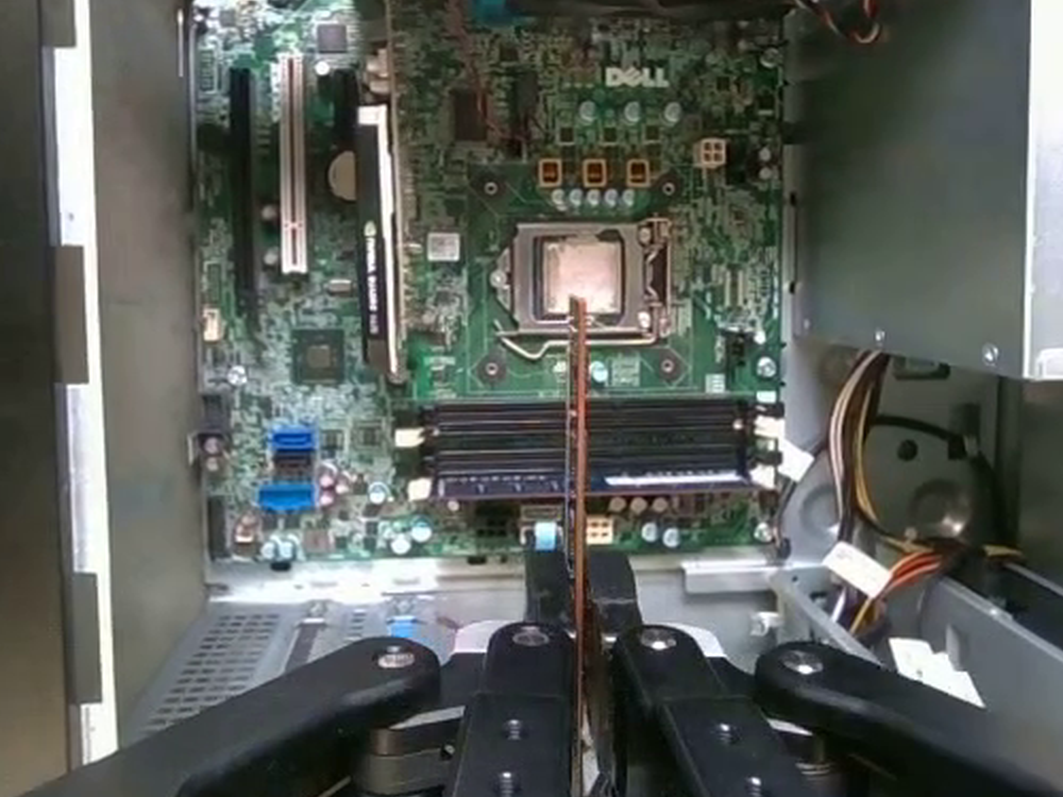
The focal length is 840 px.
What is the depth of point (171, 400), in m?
0.316
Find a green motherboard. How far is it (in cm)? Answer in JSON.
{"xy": [594, 160], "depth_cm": 34.5}
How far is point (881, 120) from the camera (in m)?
0.293
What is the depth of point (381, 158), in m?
0.276
